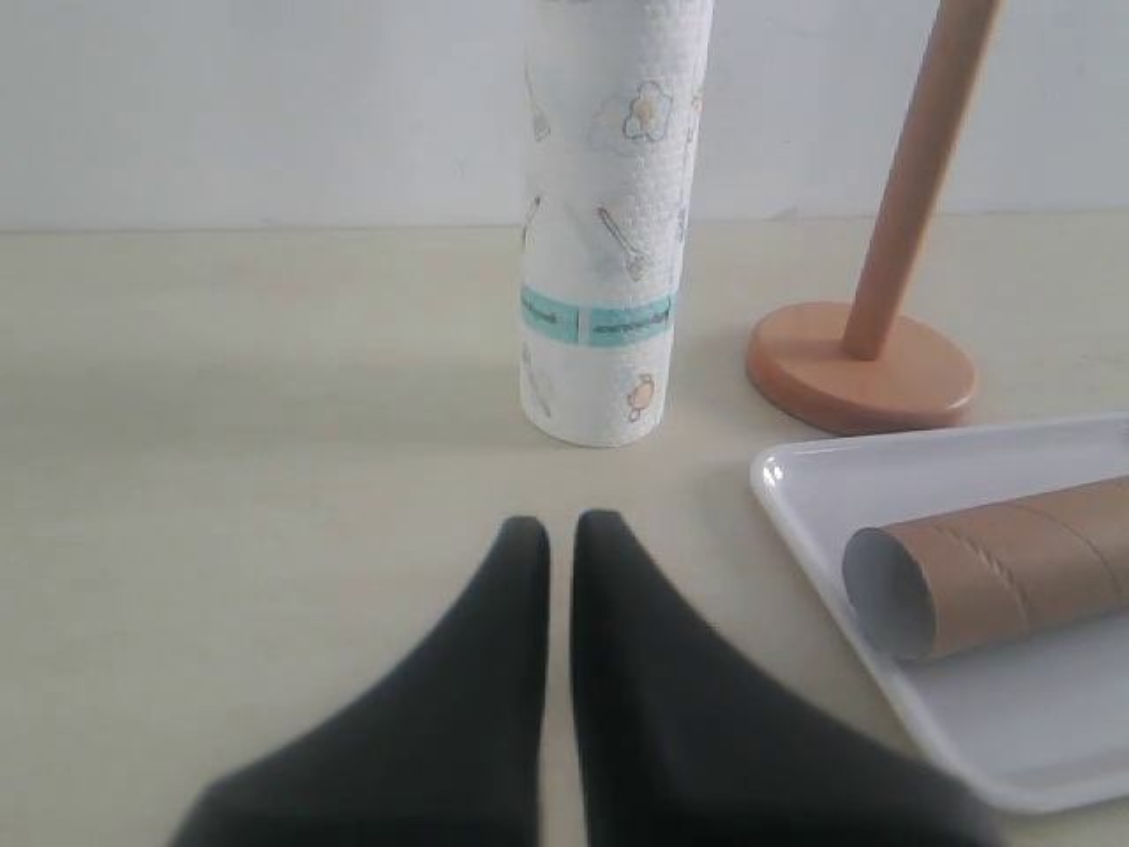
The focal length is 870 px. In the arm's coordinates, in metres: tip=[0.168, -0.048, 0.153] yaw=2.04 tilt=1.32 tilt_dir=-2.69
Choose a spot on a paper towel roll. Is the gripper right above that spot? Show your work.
Paper towel roll: pixel (605, 221)
Going straight down, the gripper lands: below the picture
Gap right in the picture ≈ 0.023 m
Gap up in the picture ≈ 0.274 m
Picture right, in the arm's axes = (cos(yaw), sin(yaw)) = (cos(2.04), sin(2.04)) = (-0.452, 0.892)
Picture up, in the arm's axes = (-sin(yaw), cos(yaw)) = (-0.892, -0.452)
Move = gap right × picture right + gap up × picture up = 0.023 × (-0.452, 0.892) + 0.274 × (-0.892, -0.452) = (-0.255, -0.103) m
Target = tip + move = (0.168, -0.048) + (-0.255, -0.103) = (-0.087, -0.151) m
Length of the move = √((-0.255)² + (-0.103)²) = 0.275 m
Lined up (within 0.02 m)? 0.275 ≥ 0.02, so no
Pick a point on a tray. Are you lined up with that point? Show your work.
Tray: pixel (828, 532)
Going straight down, the gripper lands: below the picture
Gap right in the picture ≈ 0.135 m
Gap up in the picture ≈ 0.206 m
Picture right, in the arm's axes = (cos(yaw), sin(yaw)) = (cos(2.04), sin(2.04)) = (-0.452, 0.892)
Picture up, in the arm's axes = (-sin(yaw), cos(yaw)) = (-0.892, -0.452)
Move = gap right × picture right + gap up × picture up = 0.135 × (-0.452, 0.892) + 0.206 × (-0.892, -0.452) = (-0.245, 0.027) m
Target = tip + move = (0.168, -0.048) + (-0.245, 0.027) = (-0.077, -0.021) m
Length of the move = √((-0.245)² + 0.027²) = 0.246 m
Lined up (within 0.02 m)? 0.246 ≥ 0.02, so no
